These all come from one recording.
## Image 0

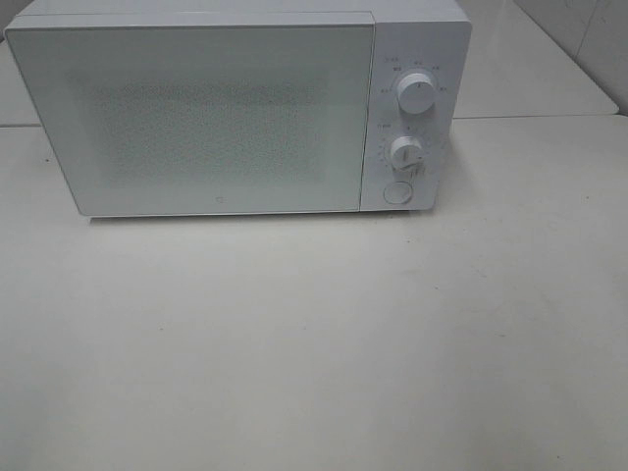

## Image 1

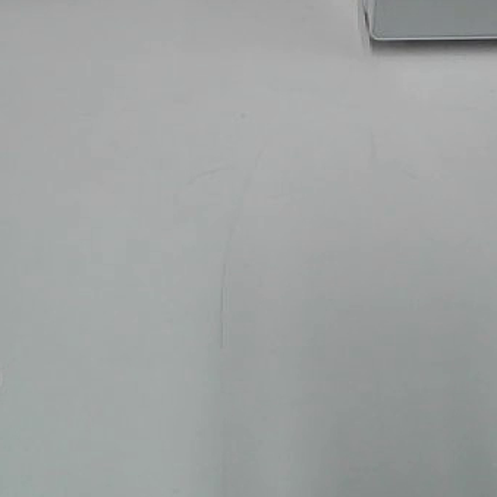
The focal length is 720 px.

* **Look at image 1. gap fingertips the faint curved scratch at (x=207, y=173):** 35.2 cm
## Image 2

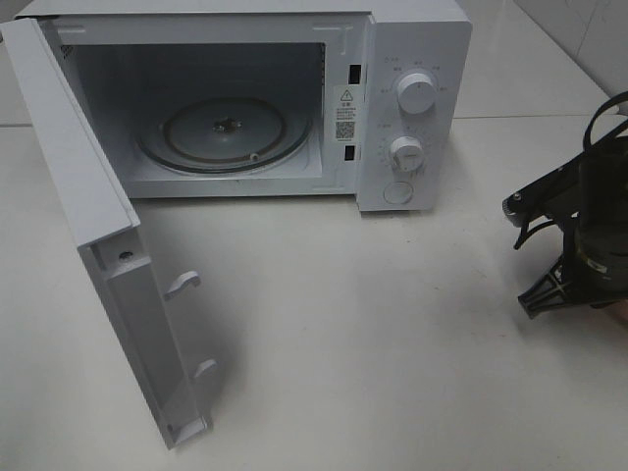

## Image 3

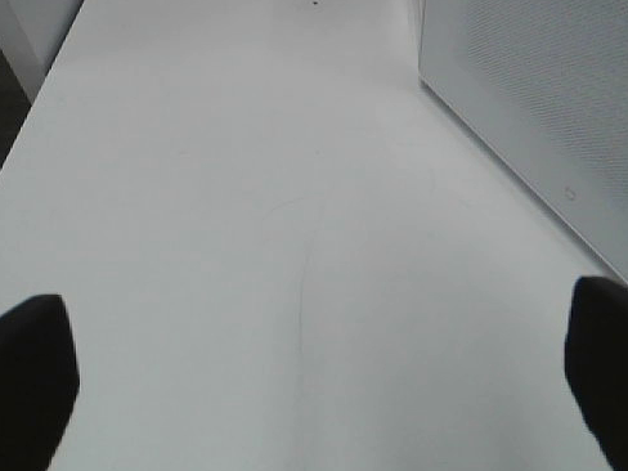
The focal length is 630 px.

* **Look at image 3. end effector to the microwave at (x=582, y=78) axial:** 25.5 cm
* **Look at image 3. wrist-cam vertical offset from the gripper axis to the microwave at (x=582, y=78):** 0.5 cm up
